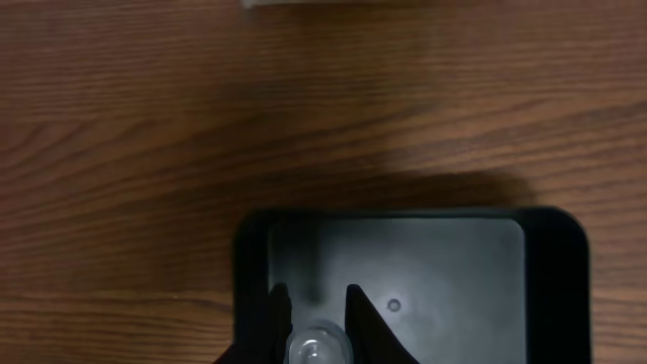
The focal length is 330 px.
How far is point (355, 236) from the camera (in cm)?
21.6
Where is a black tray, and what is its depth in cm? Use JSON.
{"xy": [470, 274], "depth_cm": 21.0}
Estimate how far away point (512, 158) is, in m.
0.212
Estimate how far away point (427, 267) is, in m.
0.212
